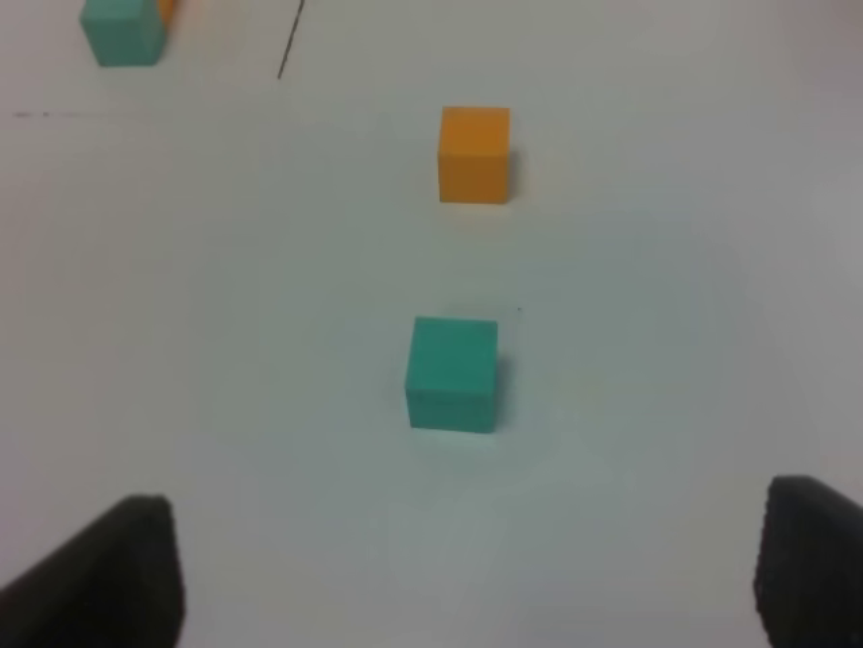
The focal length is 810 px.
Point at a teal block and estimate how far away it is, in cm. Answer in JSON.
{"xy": [124, 30], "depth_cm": 55.2}
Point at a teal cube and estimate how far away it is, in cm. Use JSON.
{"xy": [451, 384], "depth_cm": 36.7}
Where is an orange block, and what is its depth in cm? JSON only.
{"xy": [475, 134], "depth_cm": 46.2}
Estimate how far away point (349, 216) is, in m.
0.49
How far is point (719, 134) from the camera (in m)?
0.51
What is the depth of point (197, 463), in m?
0.39
